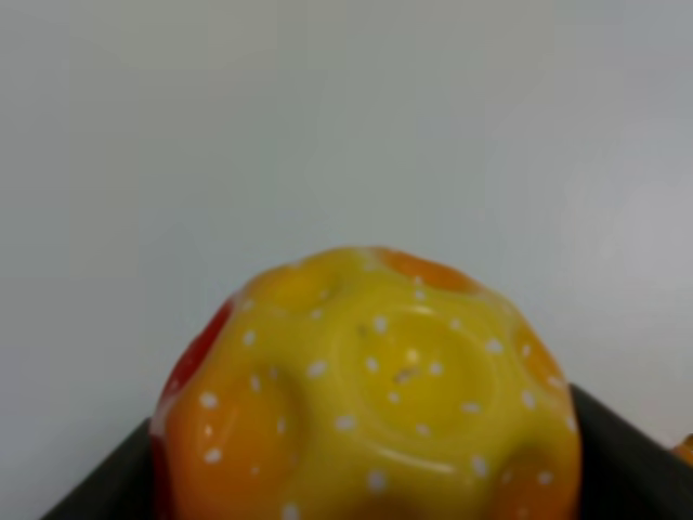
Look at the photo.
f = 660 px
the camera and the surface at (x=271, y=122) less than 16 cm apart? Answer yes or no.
No
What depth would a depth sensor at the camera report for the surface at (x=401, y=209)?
29.7 cm
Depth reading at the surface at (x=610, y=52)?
31.0 cm
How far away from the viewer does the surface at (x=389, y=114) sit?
31.0 cm
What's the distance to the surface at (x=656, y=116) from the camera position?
30.0 cm
